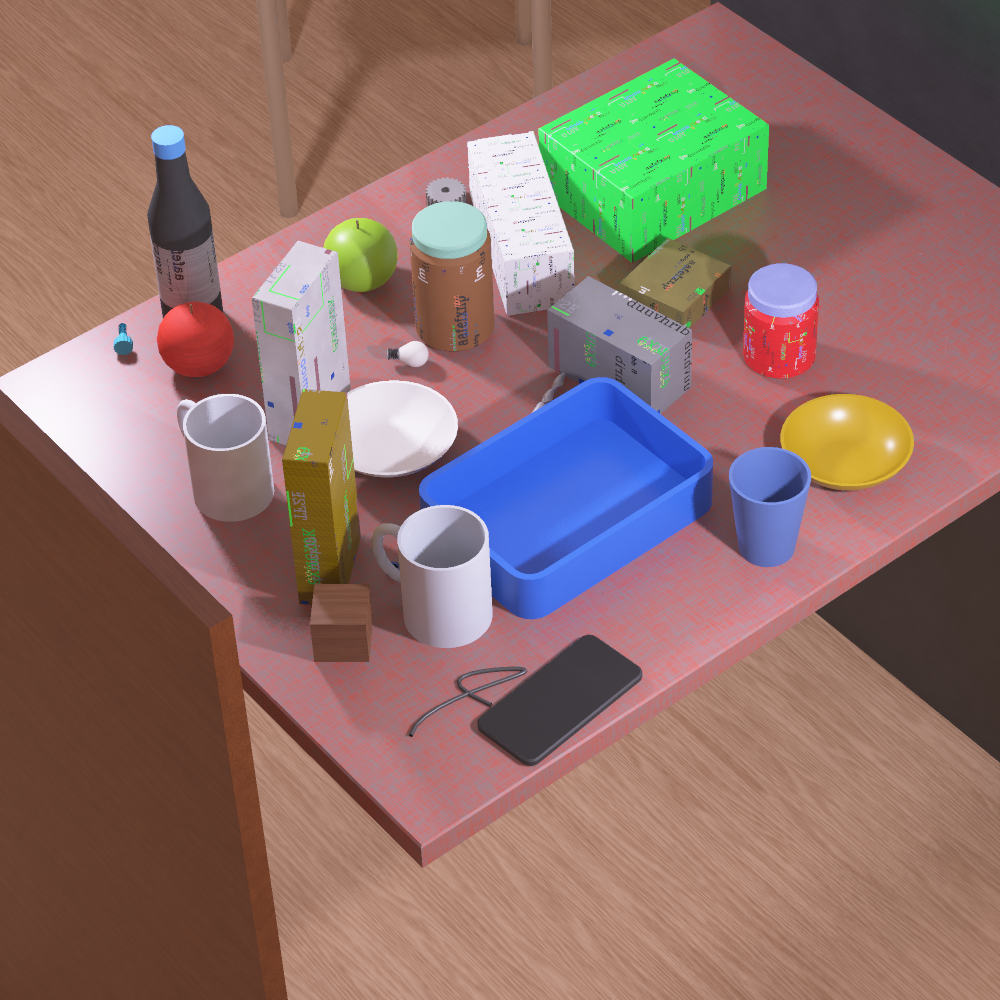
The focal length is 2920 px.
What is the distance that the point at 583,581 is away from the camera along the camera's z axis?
2601 millimetres

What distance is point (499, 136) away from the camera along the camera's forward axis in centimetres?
296.1

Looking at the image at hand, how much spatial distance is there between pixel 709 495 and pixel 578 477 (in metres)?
0.128

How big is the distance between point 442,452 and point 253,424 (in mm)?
176

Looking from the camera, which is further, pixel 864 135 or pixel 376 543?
pixel 864 135

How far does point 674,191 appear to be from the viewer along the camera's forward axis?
114.31 inches

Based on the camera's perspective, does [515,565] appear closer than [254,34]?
Yes

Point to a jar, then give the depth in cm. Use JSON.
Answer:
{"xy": [781, 321], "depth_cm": 274.3}

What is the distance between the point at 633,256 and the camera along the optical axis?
292.0 cm

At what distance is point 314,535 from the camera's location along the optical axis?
254.4 cm

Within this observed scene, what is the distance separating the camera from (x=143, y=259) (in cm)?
423.2

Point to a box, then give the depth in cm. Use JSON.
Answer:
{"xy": [521, 222], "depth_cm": 286.4}

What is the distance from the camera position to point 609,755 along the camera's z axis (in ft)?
11.637

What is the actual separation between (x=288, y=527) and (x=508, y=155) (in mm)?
497

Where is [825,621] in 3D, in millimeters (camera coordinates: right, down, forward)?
(412, 154, 3690)

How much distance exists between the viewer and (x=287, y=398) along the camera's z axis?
8.885 ft

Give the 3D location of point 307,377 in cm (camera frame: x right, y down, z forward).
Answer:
(-17.8, -11.3, 269.7)

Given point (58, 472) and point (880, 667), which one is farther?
point (880, 667)

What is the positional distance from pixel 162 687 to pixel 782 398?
81.7 centimetres
